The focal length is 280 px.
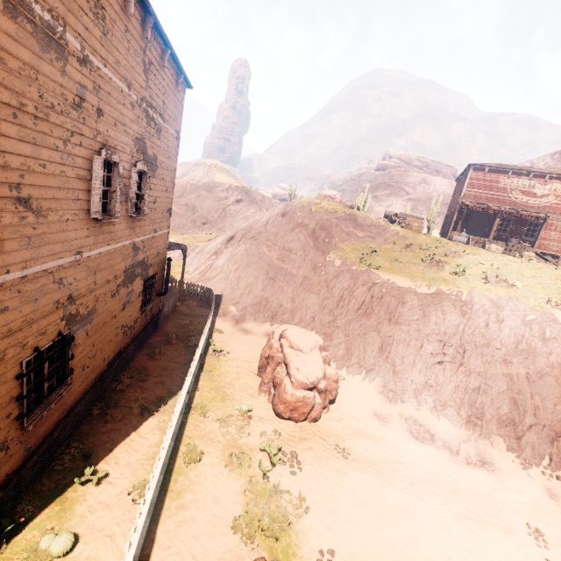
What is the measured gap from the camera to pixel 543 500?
8664 millimetres

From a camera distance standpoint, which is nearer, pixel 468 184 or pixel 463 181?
pixel 468 184

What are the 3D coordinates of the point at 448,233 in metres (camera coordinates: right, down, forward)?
(15.06, -4.21, 25.17)

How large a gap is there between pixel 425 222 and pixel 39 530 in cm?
5718

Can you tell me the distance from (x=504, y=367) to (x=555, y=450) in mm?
2949

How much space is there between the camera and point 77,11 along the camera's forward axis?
4949 millimetres

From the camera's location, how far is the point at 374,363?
1359 centimetres

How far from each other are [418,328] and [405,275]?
3656 millimetres

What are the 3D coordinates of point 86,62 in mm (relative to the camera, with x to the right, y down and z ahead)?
(-3737, -4192, 5398)

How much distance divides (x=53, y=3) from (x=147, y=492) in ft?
28.8

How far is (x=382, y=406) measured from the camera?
38.4ft

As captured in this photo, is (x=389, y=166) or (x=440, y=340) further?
(x=389, y=166)

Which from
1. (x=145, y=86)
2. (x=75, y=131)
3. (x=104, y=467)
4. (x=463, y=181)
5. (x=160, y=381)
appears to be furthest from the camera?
(x=463, y=181)

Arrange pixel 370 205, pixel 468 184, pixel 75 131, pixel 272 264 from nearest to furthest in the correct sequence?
pixel 75 131, pixel 272 264, pixel 468 184, pixel 370 205

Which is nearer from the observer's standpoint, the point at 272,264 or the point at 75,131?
the point at 75,131

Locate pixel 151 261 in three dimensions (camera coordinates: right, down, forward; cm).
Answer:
(-521, -76, 1130)

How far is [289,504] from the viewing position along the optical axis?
22.8ft

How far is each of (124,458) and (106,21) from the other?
1006 centimetres

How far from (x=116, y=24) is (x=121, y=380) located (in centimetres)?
1013

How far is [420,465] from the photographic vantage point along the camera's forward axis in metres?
9.09

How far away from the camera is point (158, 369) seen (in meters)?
11.0

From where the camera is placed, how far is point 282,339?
11844 millimetres

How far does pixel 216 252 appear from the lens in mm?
25438
